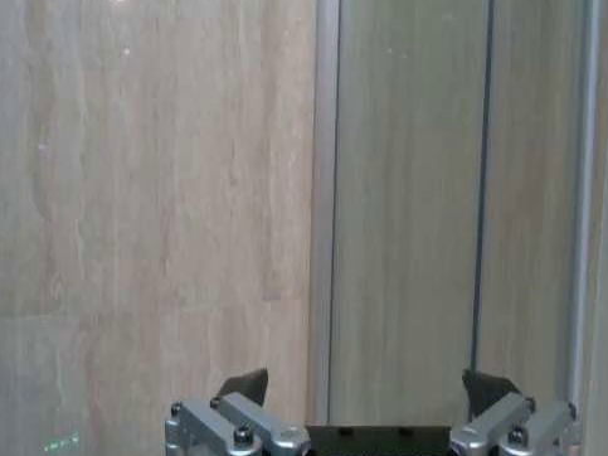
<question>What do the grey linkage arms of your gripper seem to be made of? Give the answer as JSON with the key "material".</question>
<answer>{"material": "metal"}</answer>
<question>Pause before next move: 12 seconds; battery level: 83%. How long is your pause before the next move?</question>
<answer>12 seconds</answer>
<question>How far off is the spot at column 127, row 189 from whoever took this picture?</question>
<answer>671 mm</answer>
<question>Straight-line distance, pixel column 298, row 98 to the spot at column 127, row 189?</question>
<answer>303 mm</answer>
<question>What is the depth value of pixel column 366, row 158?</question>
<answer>650 mm</answer>
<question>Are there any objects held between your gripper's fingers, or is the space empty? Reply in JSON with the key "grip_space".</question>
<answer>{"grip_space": "empty"}</answer>
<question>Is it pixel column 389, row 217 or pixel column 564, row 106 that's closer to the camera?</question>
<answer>Pixel column 564, row 106</answer>
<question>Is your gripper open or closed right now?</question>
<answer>It's open.</answer>
